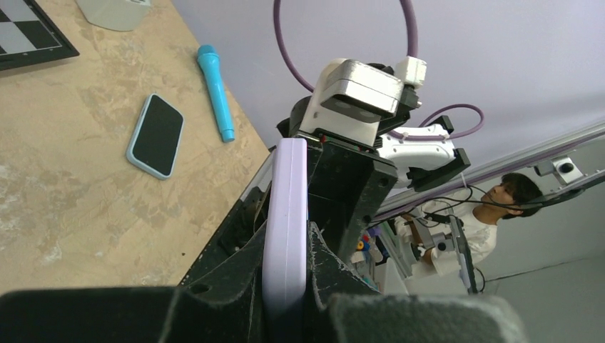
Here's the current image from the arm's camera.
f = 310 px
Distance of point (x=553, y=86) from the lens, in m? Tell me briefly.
The estimated depth of point (x=553, y=86) from the camera is 0.683 metres.
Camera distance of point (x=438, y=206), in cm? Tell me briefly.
In camera coordinates, point (x=438, y=206) has a depth of 89.4 centimetres.
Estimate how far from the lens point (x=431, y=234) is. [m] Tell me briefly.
Looking through the camera, point (x=431, y=234) is about 0.920 metres away.
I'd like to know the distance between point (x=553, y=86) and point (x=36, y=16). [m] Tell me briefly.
Between point (x=553, y=86) and point (x=36, y=16), the distance is 0.950 metres.
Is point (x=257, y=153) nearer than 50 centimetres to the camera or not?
no
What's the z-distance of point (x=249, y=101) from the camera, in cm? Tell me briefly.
From where the picture was taken, point (x=249, y=101) is about 81.2 centimetres away.
